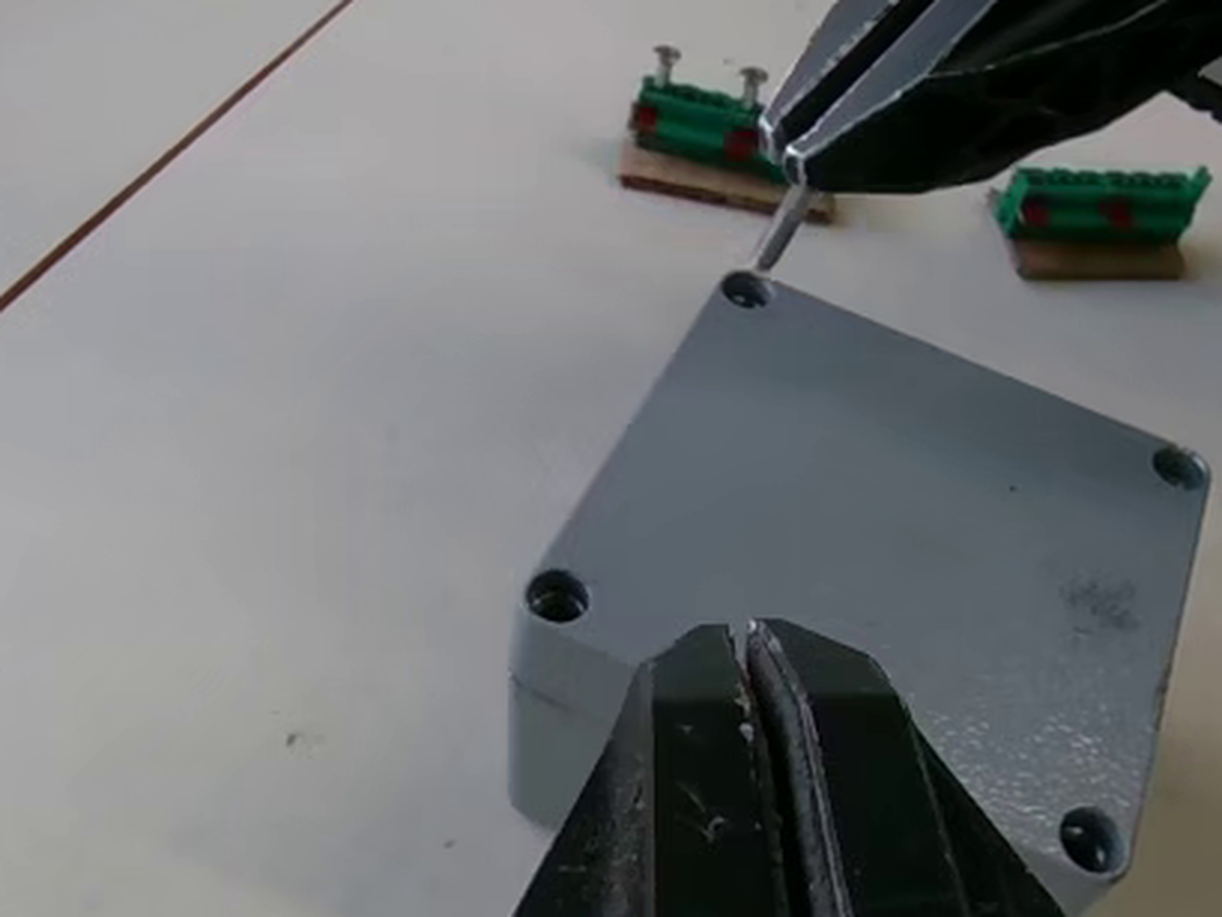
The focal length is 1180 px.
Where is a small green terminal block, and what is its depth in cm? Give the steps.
Pixel: (1077, 207)
Edges: (993, 206), (1196, 206)
Size in pixels = 1196 - 993 = 203 px
True size ≈ 4.7 cm
Distance = focal length · true size / size in pixels = 1180 · 4.7 / 203 = 27.3 cm
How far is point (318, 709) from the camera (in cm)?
18.4
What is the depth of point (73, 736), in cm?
17.7
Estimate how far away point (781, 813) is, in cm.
7.2
